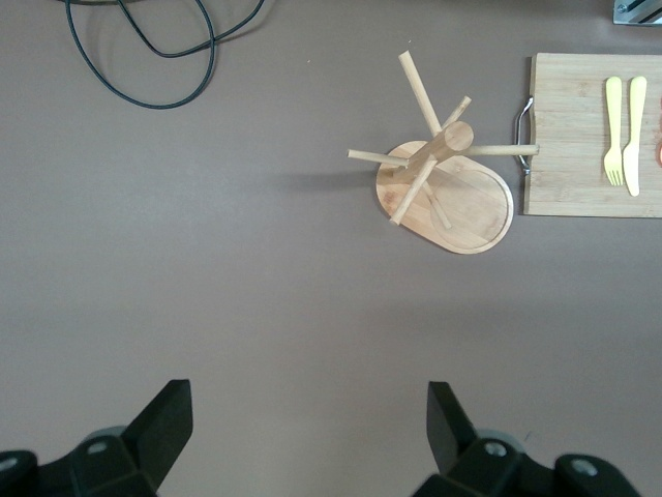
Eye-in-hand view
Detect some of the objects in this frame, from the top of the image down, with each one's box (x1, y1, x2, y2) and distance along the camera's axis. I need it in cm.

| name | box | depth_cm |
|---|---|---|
| wooden mug tree | [348, 52, 538, 254] | 60.8 |
| wooden cutting board | [524, 54, 662, 217] | 59.4 |

